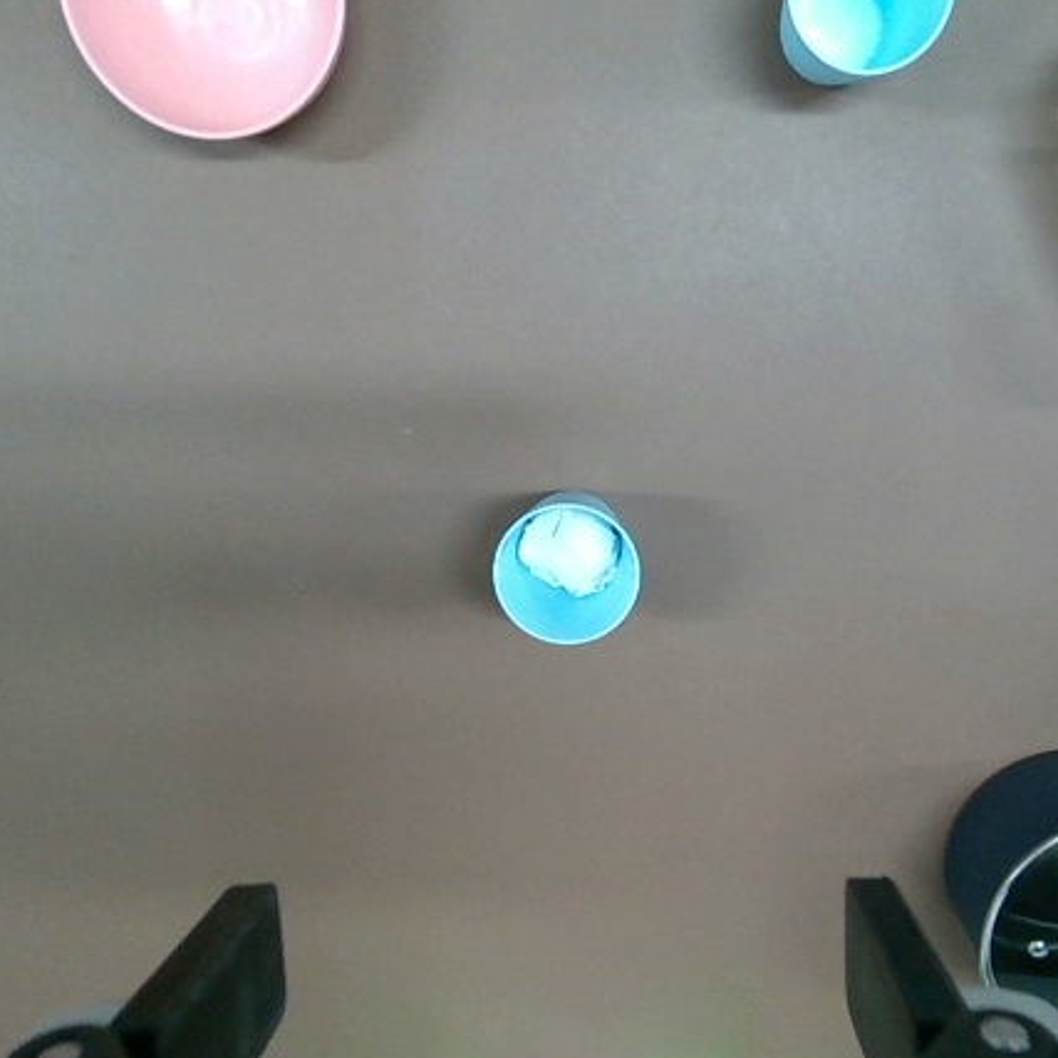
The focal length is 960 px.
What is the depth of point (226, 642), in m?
0.597
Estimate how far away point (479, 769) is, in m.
0.621
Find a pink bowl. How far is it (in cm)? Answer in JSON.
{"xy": [214, 38], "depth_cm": 49.6}
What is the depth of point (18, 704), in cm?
60.7
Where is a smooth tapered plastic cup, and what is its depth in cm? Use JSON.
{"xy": [868, 8], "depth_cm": 50.2}
